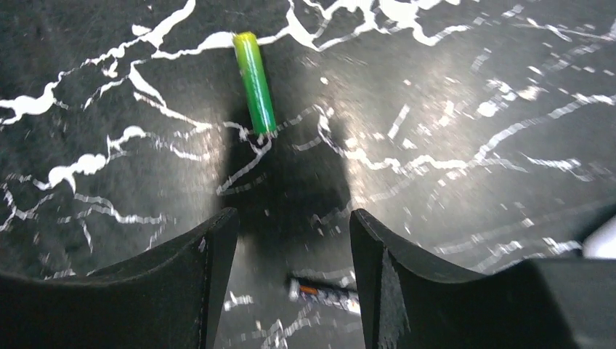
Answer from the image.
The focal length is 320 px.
For the fingers to line up with the green battery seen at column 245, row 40, the hand should shift 0.018 m left.
